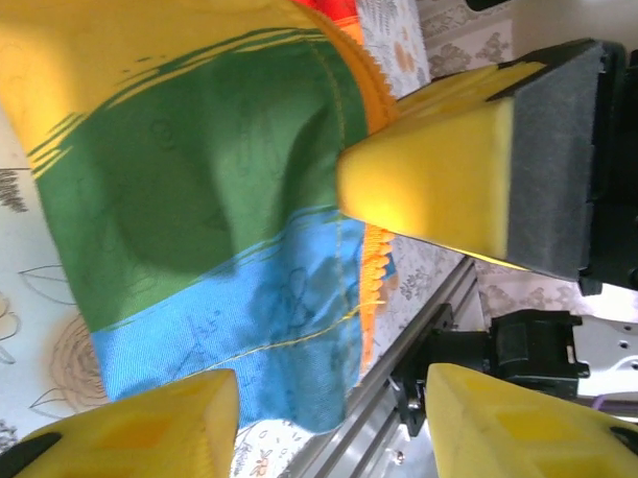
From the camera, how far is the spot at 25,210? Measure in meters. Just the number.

0.146

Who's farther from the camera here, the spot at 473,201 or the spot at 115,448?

spot at 473,201

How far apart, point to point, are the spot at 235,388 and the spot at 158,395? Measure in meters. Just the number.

0.020

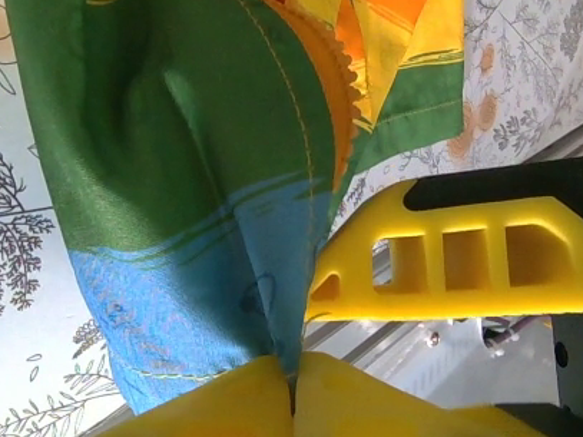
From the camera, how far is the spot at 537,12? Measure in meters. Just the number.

0.429

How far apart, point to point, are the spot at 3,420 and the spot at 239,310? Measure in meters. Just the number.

0.126

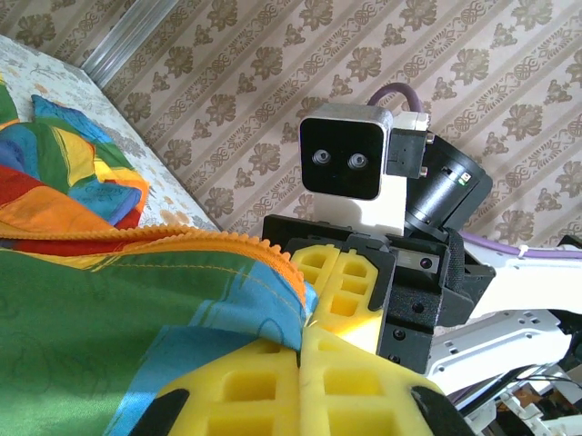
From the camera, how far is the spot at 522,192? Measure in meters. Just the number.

0.650

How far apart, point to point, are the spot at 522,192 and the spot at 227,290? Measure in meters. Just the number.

0.719

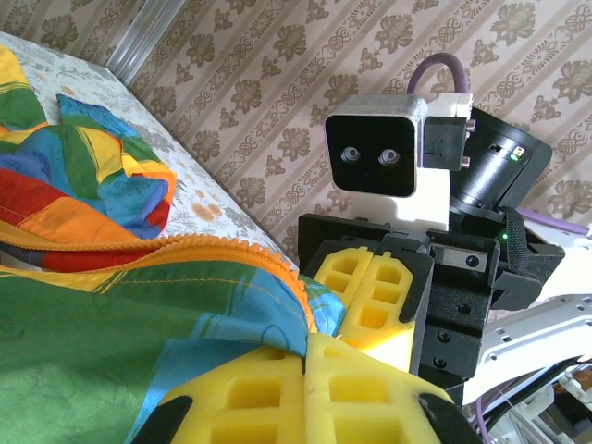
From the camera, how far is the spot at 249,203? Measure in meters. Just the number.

0.762

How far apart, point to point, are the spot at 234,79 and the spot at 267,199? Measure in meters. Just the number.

0.254

